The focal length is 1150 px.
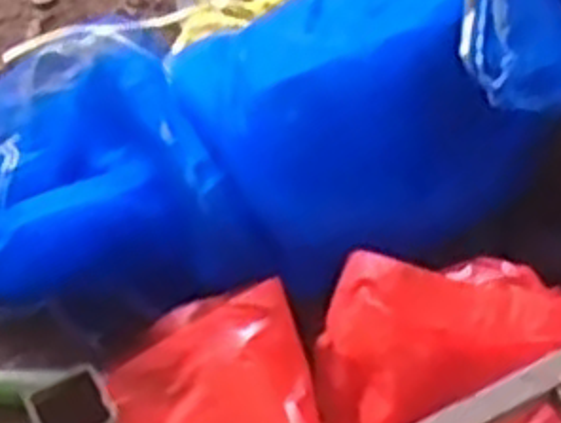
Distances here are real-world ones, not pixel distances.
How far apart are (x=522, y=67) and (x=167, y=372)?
1.005ft

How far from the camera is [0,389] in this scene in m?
0.822

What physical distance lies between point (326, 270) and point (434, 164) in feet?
0.371

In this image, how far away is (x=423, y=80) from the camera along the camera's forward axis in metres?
0.826

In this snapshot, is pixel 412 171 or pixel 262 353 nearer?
pixel 262 353

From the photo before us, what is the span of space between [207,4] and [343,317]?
1.167 ft

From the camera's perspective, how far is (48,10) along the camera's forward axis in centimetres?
102.1

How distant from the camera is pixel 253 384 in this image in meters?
0.745

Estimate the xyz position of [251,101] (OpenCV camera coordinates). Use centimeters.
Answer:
(-2.1, -8.0, 84.6)

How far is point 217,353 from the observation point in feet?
2.477

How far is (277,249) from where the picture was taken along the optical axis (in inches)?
31.78

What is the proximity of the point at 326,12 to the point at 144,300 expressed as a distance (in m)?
0.260

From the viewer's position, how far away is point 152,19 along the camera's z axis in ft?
3.204

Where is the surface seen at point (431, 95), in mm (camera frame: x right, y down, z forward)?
(108, -83, 828)

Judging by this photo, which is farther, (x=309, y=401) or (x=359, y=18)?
(x=359, y=18)

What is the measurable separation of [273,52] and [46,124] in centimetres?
18.5

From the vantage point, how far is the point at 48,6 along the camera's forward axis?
1024 millimetres

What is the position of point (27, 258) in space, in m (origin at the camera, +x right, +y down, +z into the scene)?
(-0.183, 0.034, 0.839)

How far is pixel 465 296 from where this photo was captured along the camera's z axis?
0.724m

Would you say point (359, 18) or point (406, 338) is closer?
point (406, 338)

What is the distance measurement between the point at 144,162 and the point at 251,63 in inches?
4.38
